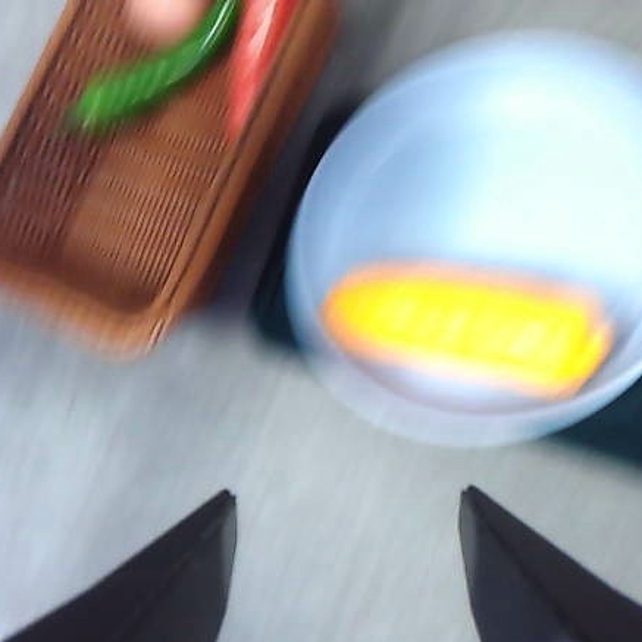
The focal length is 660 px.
Which lies at a greater distance from the gripper's fingertips, the plate near <526, 132> or the wicker basket near <85, 191>?
the wicker basket
Which horizontal way, in image terms, does the corn near <467, 331> need to be moved to align with the gripper?
left
is the green pod near <146, 81> sitting to the right of the fingers? Write 1 for yes and 0 for no.
0
